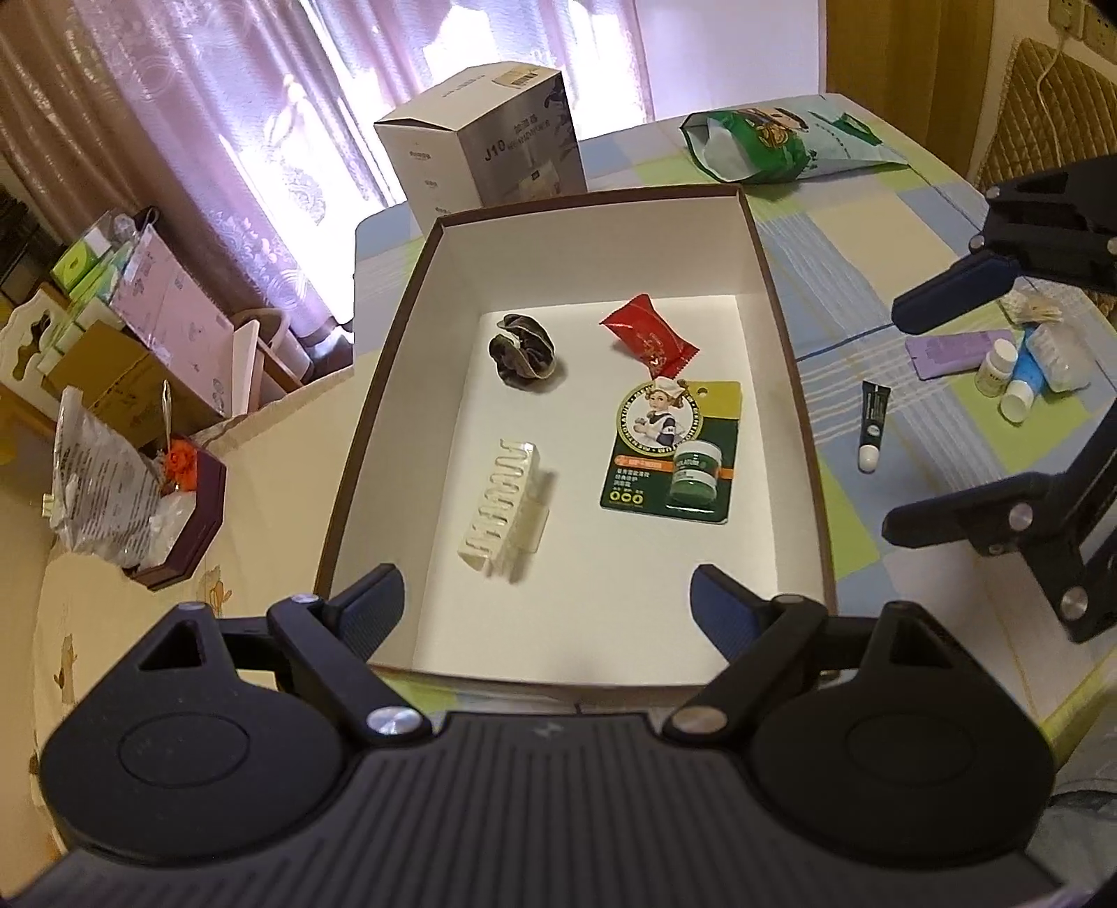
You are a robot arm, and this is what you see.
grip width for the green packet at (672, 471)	8.8 cm
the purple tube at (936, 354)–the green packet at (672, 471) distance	26.0 cm
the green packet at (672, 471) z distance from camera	33.8 cm
